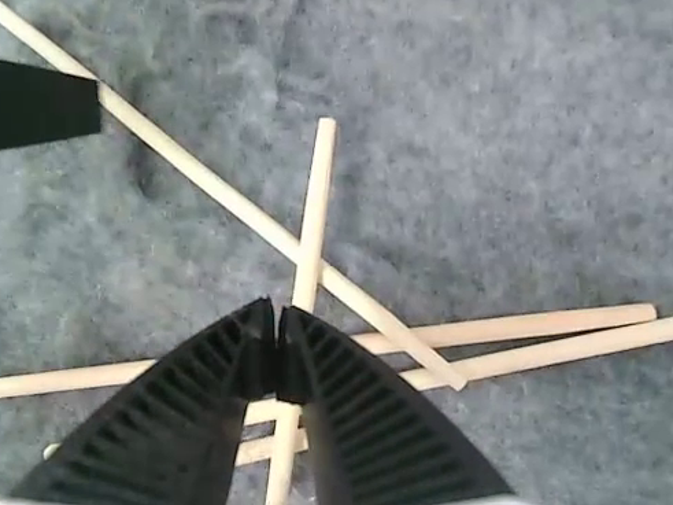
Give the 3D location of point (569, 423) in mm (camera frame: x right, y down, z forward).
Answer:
(57, 42, 156)

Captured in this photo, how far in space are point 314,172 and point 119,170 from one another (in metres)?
0.059

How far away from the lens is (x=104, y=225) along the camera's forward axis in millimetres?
179

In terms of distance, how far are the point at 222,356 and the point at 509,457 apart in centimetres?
8.3

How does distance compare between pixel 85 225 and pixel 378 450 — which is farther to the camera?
pixel 85 225

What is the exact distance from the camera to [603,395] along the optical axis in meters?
0.155

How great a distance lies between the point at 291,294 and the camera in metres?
0.169

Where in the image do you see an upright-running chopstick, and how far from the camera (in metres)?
(317,194), 0.168 metres

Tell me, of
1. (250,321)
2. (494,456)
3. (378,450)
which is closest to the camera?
(378,450)

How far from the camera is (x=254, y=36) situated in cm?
17.6

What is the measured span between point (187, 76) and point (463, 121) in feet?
0.265

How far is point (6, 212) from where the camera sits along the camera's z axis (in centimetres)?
18.5

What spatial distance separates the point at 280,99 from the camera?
174 millimetres

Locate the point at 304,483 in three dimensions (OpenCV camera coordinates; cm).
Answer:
(-0.8, 6.0, 16.5)

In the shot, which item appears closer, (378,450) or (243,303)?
(378,450)

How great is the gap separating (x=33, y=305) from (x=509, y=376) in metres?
0.135

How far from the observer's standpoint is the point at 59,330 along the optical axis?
0.179 meters

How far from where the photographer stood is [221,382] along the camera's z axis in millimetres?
107
